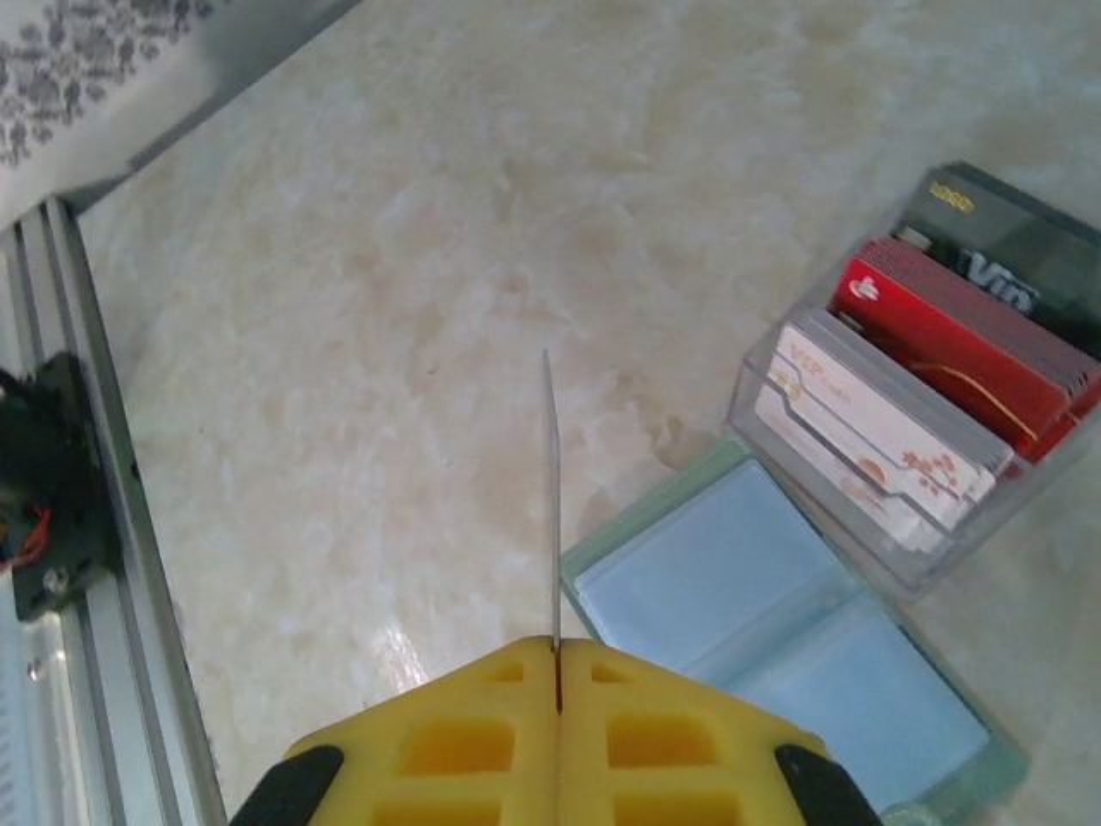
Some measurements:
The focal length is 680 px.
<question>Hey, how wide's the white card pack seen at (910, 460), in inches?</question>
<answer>1.9</answer>
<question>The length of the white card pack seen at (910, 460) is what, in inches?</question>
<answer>3.5</answer>
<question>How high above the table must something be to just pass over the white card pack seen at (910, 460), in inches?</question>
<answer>2.3</answer>
